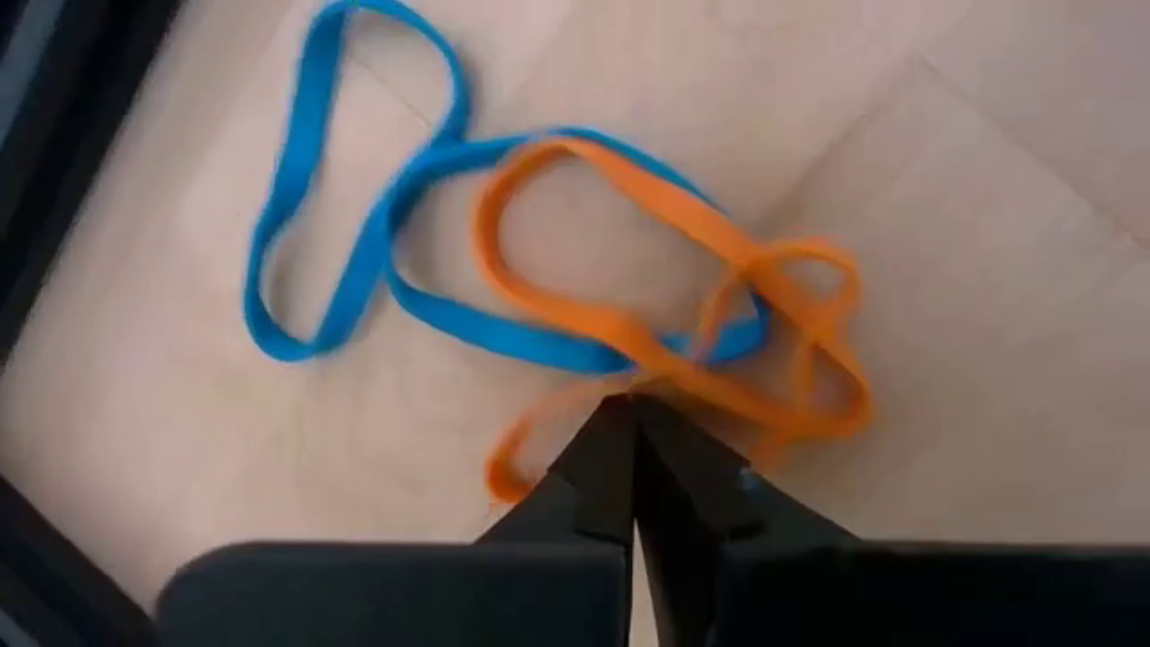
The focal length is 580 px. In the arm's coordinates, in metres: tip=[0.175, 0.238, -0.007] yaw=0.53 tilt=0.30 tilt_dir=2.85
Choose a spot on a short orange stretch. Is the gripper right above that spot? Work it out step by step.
Short orange stretch: at (793, 421)
Going straight down, the gripper lands at: (633, 430)
Error right in the picture ≈ 0.028 m
Error up in the picture ≈ 0.006 m
Picture right, in the arm's axes = (cos(yaw), sin(yaw)) = (cos(0.53), sin(0.53)) = (0.863, 0.506)
Picture up, in the arm's axes = (-sin(yaw), cos(yaw)) = (-0.506, 0.863)
Move = error right × picture right + error up × picture up = 0.028 × (0.863, 0.506) + 0.006 × (-0.506, 0.863) = (0.021, 0.019) m
Target = tip + move = (0.175, 0.238) + (0.021, 0.019) = (0.196, 0.257) m
Distance to move = √(0.021² + 0.019²) = 0.028 m
Lined up (within 0.02 m)? 0.028 ≥ 0.02, so no
